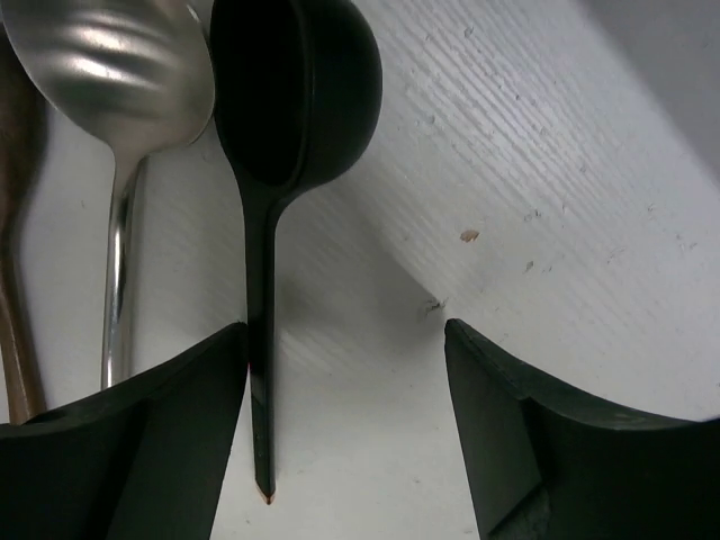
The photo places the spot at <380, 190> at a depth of 5.3 inches.
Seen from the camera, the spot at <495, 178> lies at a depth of 5.3 inches.
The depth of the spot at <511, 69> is 4.8 inches.
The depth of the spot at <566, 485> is 2.4 inches.
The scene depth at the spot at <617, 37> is 4.8 inches.
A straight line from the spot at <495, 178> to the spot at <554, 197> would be 0.8 inches long.
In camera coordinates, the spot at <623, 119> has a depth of 5.2 inches.
